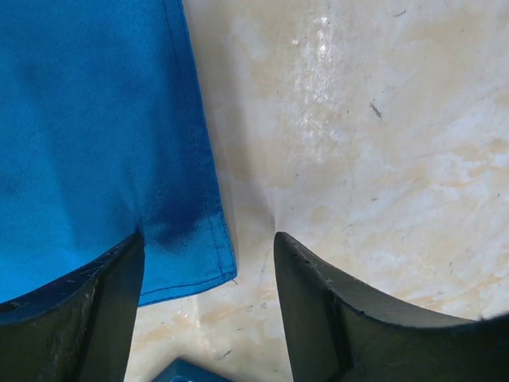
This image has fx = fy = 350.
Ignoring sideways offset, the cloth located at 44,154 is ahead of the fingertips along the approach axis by 1 cm.
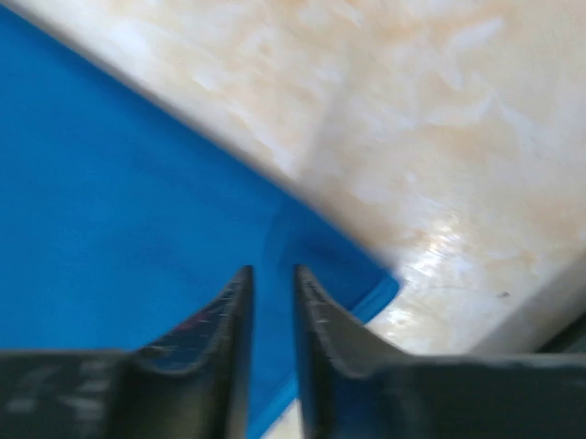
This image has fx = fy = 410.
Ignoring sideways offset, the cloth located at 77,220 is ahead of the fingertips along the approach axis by 4 cm.
